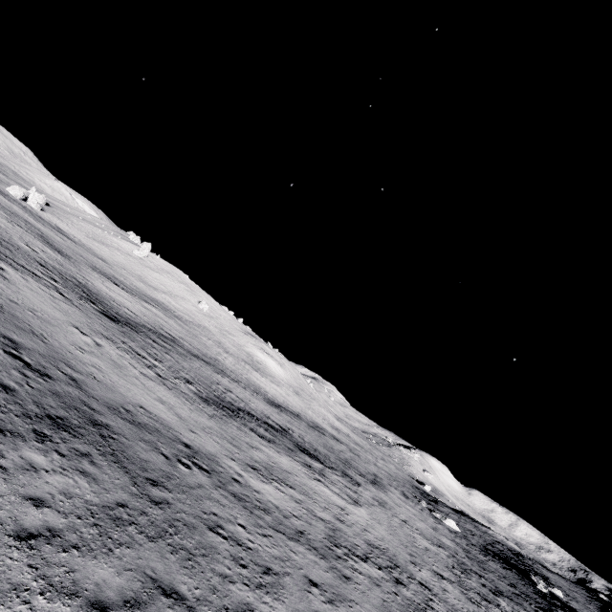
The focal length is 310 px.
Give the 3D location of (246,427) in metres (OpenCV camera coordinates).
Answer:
(-5.06, 10.32, 25.91)

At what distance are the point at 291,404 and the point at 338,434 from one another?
19803 mm

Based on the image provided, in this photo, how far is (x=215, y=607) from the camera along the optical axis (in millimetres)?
8078

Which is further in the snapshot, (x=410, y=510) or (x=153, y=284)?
(x=153, y=284)

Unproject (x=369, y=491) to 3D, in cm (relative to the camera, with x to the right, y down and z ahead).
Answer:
(778, 2264, 3744)

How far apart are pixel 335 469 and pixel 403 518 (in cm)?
997

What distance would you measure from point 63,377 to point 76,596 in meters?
9.88

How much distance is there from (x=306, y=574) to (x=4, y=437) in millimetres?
11641

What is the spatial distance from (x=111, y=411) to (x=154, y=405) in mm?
3825

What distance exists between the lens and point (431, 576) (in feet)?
76.0

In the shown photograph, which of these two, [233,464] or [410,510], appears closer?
[233,464]

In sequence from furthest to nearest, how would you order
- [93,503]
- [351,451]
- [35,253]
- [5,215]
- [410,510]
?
[351,451]
[410,510]
[5,215]
[35,253]
[93,503]

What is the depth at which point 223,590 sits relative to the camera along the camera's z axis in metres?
8.76

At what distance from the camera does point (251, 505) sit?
565 inches

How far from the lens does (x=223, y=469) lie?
15758mm

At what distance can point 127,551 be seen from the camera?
7844 mm

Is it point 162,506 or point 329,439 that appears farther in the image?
point 329,439

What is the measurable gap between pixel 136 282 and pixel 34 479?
6552cm

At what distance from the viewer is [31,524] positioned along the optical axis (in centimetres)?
683

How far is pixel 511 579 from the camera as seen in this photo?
43.9 m

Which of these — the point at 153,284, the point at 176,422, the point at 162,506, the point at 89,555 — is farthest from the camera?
the point at 153,284

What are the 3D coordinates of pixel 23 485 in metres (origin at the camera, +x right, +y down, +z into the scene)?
(-6.98, 4.43, 7.56)

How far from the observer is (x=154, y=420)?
51.3ft
